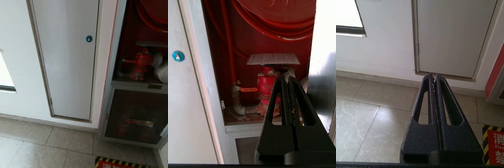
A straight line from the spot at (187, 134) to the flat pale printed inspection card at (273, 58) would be 72.7 cm long.
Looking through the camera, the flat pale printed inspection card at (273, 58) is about 59.7 cm away.
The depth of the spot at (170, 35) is 72.9 cm.
